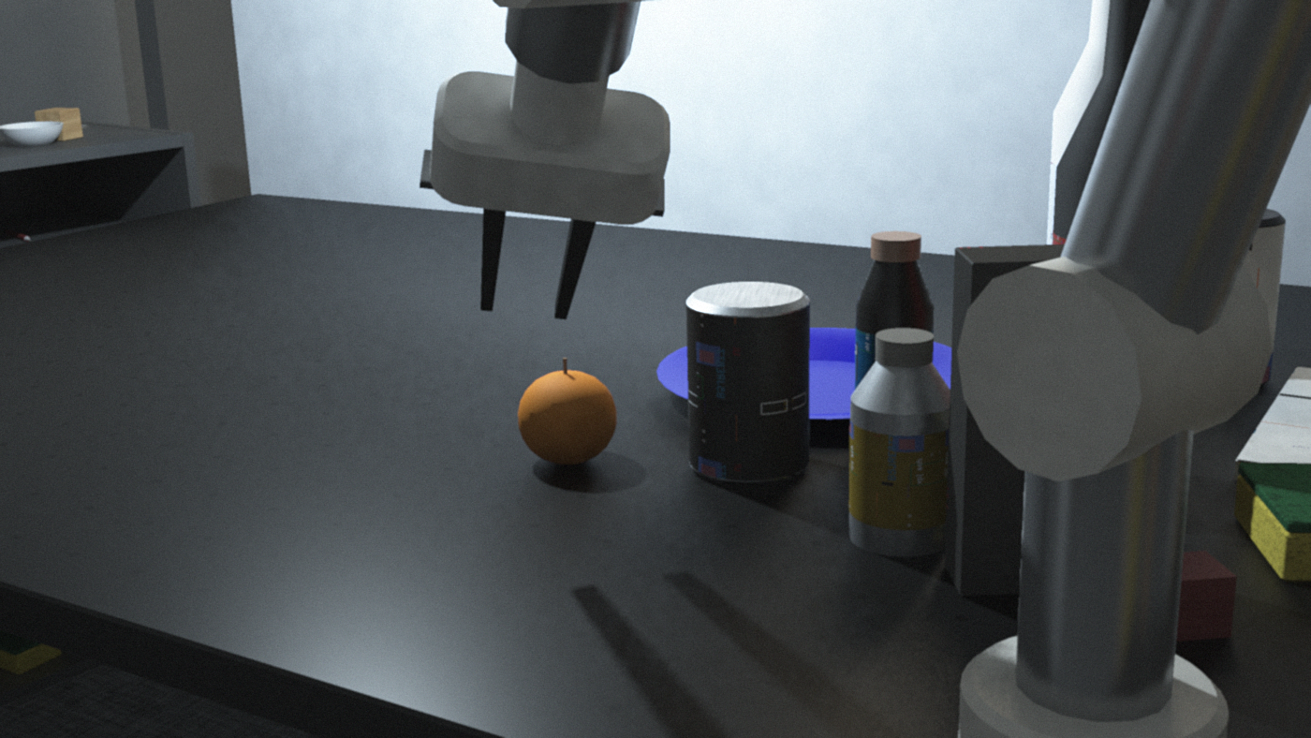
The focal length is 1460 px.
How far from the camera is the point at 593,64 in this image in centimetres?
63.8

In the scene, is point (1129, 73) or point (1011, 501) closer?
point (1129, 73)

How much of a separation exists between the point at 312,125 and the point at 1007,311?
152.4 cm

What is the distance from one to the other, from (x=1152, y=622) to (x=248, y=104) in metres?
1.647

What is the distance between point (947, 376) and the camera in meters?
1.034

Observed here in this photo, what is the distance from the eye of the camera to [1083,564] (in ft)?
1.709

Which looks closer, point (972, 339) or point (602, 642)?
point (972, 339)

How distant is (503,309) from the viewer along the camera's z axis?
1310 millimetres

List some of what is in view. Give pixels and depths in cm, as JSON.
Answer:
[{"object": "can", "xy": [748, 382], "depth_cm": 84.9}]

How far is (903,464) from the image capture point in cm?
75.2

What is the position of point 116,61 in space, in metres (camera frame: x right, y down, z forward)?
(-1.528, -0.872, 4.131)

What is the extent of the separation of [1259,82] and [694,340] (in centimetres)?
45.4

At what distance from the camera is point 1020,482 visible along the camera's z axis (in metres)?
0.702

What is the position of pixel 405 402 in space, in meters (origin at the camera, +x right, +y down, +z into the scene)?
(-0.180, 0.024, 1.050)

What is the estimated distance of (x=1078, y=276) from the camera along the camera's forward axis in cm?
48.2

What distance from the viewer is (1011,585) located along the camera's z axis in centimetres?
71.7

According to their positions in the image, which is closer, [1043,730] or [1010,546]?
[1043,730]

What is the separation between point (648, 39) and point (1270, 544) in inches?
40.26
